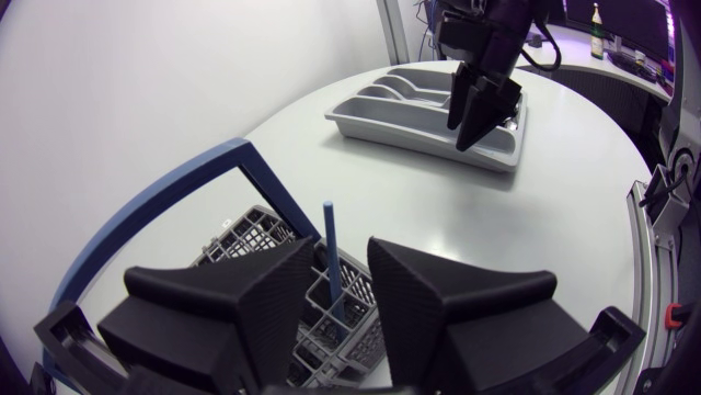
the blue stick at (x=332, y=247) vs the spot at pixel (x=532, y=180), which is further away The spot at pixel (x=532, y=180).
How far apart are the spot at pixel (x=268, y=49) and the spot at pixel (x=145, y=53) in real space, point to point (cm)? 38.0 centimeters.
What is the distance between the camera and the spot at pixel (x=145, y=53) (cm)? 39.2 centimeters.
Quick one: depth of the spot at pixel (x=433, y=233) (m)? 0.280 meters.
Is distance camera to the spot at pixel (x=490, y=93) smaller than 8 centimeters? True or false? False.
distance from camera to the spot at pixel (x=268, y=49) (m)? 0.669 meters.
